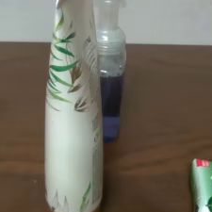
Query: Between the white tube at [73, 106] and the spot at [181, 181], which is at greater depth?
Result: The spot at [181, 181].
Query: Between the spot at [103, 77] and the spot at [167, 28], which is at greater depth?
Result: The spot at [167, 28].
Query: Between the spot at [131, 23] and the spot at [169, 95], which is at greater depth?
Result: The spot at [131, 23].
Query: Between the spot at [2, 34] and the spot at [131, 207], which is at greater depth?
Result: The spot at [2, 34].
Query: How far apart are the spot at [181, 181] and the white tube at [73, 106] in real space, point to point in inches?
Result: About 7.2 in.
